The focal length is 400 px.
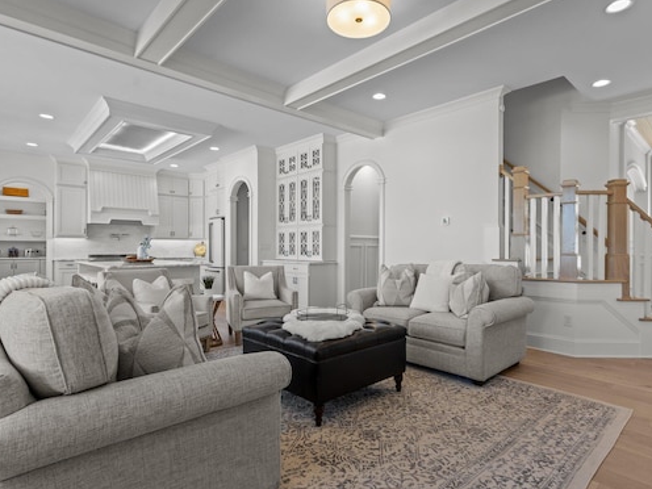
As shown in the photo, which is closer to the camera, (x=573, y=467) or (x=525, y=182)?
(x=573, y=467)

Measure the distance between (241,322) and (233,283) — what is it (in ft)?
1.92

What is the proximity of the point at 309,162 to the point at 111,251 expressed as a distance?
191 inches

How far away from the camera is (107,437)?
121 centimetres

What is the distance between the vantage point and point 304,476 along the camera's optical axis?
192 cm

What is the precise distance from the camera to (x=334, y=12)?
2.63 meters

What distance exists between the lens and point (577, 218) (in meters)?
4.10

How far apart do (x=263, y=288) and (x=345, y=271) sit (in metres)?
1.92

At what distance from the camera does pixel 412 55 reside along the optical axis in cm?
353

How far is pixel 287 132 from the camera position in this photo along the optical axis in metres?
6.17

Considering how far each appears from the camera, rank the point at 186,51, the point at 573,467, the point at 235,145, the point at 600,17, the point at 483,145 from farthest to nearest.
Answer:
the point at 235,145, the point at 483,145, the point at 186,51, the point at 600,17, the point at 573,467

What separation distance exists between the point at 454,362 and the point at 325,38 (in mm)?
2999

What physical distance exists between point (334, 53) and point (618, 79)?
3.13 meters

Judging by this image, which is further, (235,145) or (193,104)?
(235,145)

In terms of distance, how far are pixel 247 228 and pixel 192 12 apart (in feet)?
19.8

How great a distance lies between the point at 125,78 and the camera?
4.24 metres

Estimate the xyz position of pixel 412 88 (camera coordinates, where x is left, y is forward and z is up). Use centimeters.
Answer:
(-98, 456, 176)

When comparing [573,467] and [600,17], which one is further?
[600,17]

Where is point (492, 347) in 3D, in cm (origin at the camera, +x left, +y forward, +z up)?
(-134, 314, -83)

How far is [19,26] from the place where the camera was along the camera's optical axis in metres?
3.15

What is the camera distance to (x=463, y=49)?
3646 mm

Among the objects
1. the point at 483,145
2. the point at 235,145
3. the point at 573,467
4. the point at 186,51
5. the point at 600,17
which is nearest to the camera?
the point at 573,467

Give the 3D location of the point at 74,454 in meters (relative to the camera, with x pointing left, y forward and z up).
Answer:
(0.72, 1.17, -0.61)
